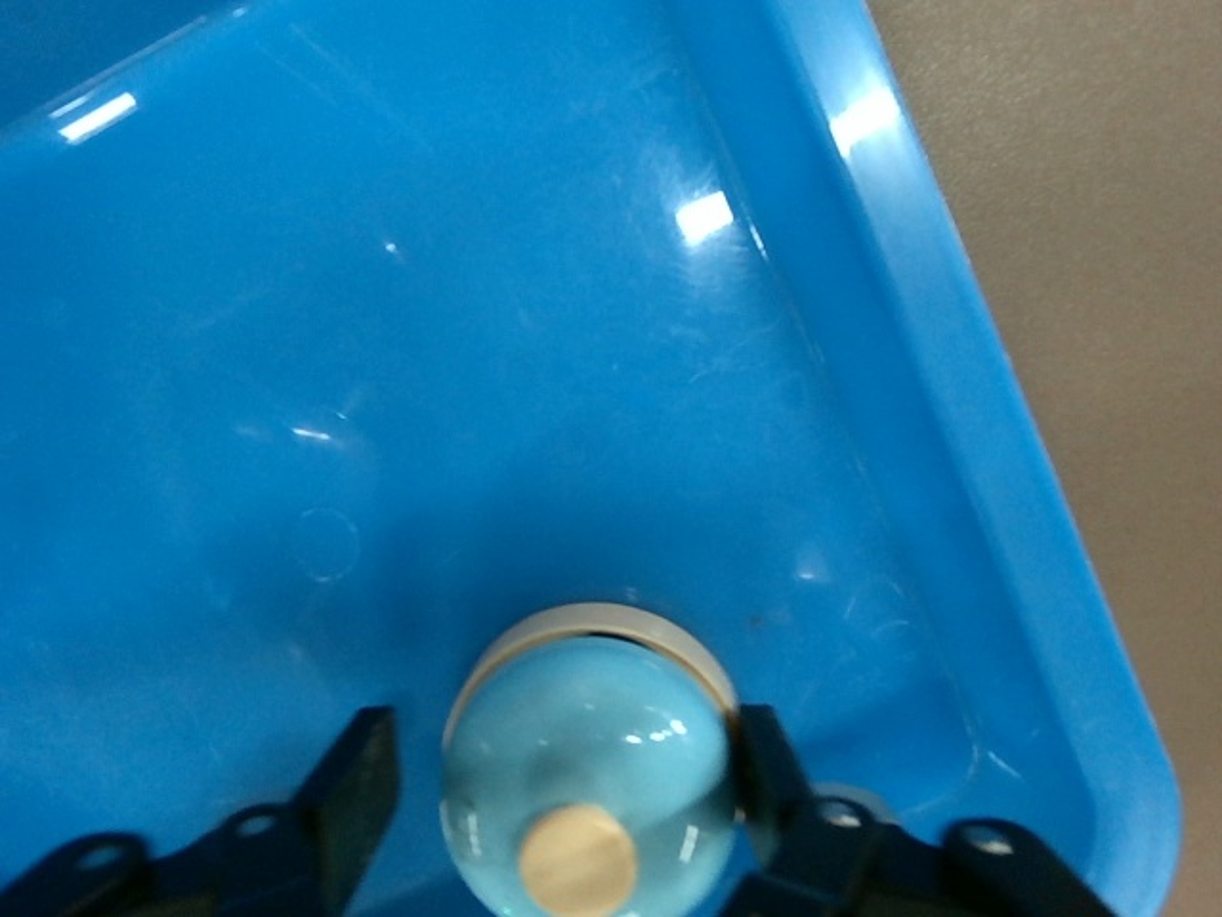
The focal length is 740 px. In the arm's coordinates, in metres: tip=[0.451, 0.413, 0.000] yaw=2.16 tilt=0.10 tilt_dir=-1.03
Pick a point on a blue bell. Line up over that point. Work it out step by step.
Blue bell: at (594, 757)
Going straight down, the gripper lands at: (566, 730)
Offset right in the picture ≈ 0.011 m
Offset up in the picture ≈ 0.012 m (as if seen from straight overhead; perspective puts the point's pixel below the landing spot)
Picture right, in the arm's axes = (cos(yaw), sin(yaw)) = (cos(2.16), sin(2.16)) = (-0.556, 0.831)
Picture up, in the arm's axes = (-sin(yaw), cos(yaw)) = (-0.831, -0.556)
Move = offset right × picture right + offset up × picture up = 0.011 × (-0.556, 0.831) + 0.012 × (-0.831, -0.556) = (-0.016, 0.002) m
Goal = tip + move = (0.451, 0.413) + (-0.016, 0.002) = (0.435, 0.415) m
Length of the move = √((-0.016)² + 0.002²) = 0.016 m
Lined up to begin with (within 0.02 m)? 0.016 < 0.02, so yes
